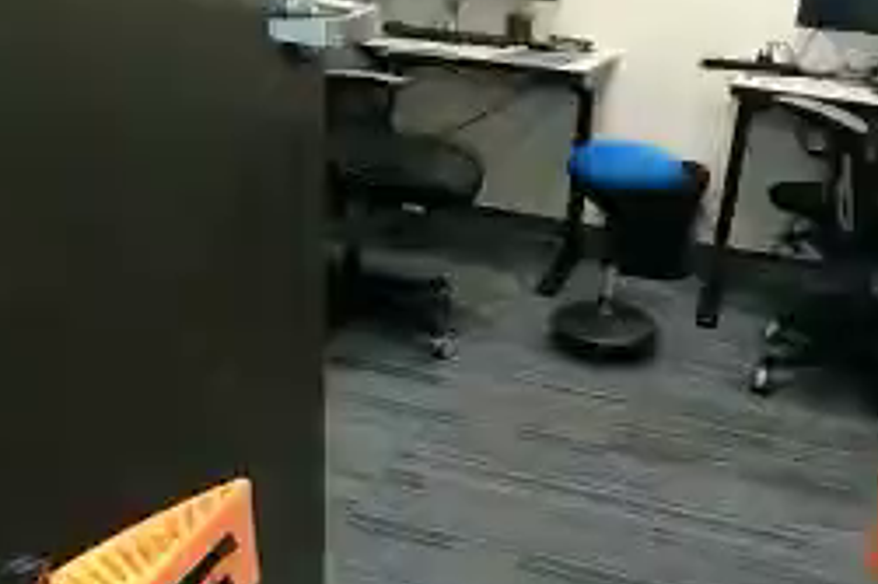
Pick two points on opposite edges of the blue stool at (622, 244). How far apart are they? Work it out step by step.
Real size ≈ 61.4 cm
Opposite edges: (596, 360), (645, 145)
Size in the image = √((645 − 596)² + (360 − 145)²) = 221 px
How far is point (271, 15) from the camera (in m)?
0.507
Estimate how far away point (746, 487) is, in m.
1.875
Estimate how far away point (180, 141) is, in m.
0.416
